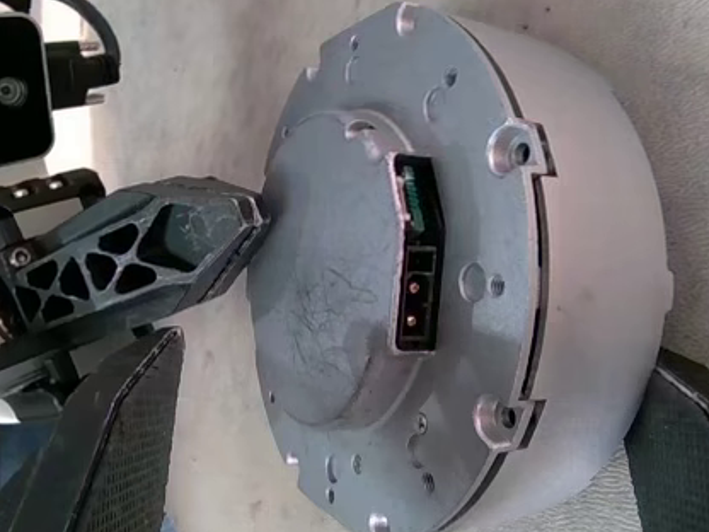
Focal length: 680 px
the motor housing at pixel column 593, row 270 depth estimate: 0.084 metres
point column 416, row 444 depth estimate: 0.096 metres
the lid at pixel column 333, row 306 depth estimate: 0.112 metres
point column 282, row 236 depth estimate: 0.128 metres
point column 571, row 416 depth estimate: 0.085 metres
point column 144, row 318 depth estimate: 0.150 metres
